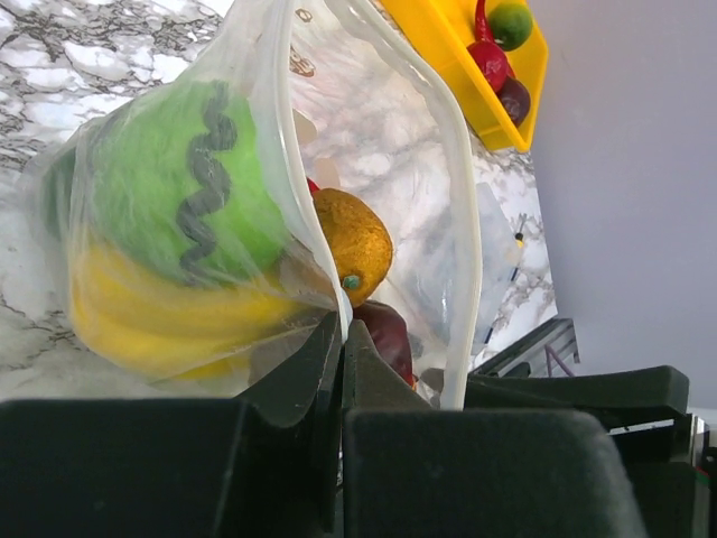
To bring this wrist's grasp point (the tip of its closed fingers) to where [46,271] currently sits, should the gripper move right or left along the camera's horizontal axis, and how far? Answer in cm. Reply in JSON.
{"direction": "left", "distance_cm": 19.4}

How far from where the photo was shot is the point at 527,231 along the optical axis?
0.78 metres

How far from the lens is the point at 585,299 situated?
0.83 metres

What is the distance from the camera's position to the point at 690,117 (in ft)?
2.21

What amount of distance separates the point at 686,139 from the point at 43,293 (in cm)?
85.2

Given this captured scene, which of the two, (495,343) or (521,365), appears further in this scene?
(521,365)

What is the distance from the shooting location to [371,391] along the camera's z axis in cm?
8.4

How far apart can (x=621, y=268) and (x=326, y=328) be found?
808 mm

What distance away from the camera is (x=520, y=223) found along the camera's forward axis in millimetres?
761

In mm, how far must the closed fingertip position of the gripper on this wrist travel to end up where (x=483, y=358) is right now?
532

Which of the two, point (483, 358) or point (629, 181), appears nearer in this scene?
point (483, 358)

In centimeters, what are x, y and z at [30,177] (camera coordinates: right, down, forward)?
(-21.0, -6.1, 27.5)

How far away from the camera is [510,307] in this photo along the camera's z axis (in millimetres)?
710

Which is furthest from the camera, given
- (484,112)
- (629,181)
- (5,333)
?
(629,181)

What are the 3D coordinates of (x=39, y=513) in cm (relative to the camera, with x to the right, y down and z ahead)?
(-2.2, 1.6, 2.9)

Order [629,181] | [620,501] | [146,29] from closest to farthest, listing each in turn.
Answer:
[620,501] → [146,29] → [629,181]

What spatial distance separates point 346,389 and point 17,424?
0.06 m

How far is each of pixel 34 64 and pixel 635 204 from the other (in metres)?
0.82

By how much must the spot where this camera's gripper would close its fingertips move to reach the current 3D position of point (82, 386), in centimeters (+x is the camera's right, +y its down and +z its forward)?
(-17.7, 5.5, 13.6)

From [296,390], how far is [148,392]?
0.28 metres

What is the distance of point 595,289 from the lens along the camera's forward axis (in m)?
0.82

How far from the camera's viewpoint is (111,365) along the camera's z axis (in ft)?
0.98

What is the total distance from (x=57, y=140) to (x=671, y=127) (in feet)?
2.69

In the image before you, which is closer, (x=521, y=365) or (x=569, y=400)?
(x=569, y=400)

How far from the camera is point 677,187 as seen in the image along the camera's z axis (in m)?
0.70

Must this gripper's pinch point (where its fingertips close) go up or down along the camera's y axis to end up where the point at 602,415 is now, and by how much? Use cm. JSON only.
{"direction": "down", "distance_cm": 4.4}

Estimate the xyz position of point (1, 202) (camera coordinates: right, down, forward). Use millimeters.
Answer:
(-219, -44, 264)
